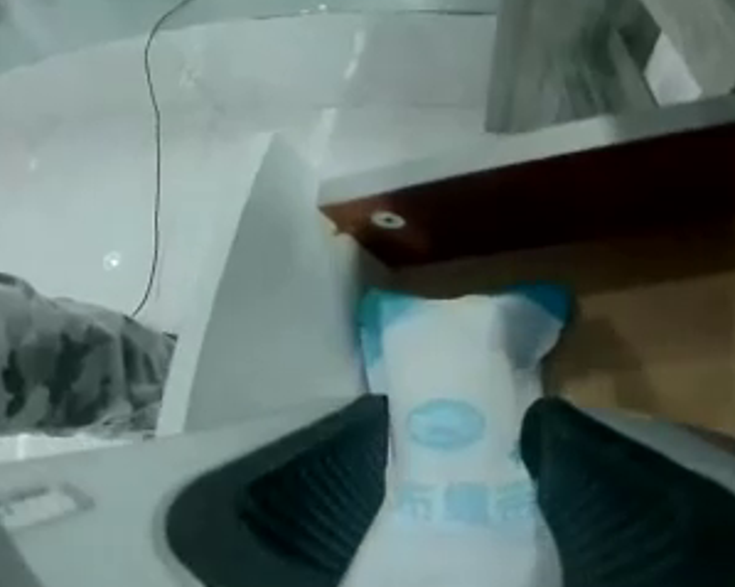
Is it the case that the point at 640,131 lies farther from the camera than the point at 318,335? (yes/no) no
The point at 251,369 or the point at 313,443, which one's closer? point at 313,443
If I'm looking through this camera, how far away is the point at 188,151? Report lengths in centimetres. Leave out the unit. 100.7
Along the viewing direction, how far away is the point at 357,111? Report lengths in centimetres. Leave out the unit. 96.9
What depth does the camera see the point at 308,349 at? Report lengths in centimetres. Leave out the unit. 13.1
